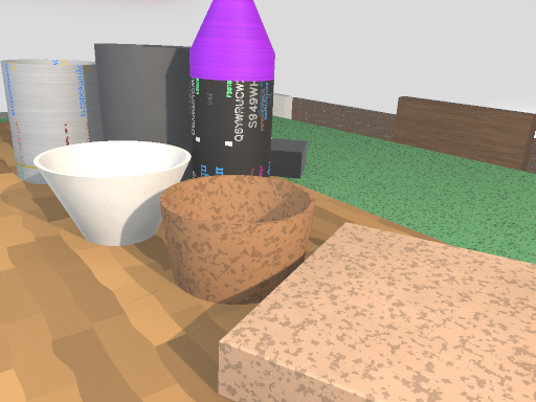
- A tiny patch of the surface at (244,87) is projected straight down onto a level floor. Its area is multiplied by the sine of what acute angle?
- 0 degrees
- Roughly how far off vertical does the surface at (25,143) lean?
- 1 degree
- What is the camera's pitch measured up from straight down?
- 71 degrees
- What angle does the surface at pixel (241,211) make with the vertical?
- 8 degrees
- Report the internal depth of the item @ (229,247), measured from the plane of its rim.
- 4.0 cm
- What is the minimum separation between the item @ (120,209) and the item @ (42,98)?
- 7.6 cm
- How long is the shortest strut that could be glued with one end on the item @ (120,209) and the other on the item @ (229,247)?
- 0.9 cm
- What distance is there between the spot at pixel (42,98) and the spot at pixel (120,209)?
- 16.9 cm
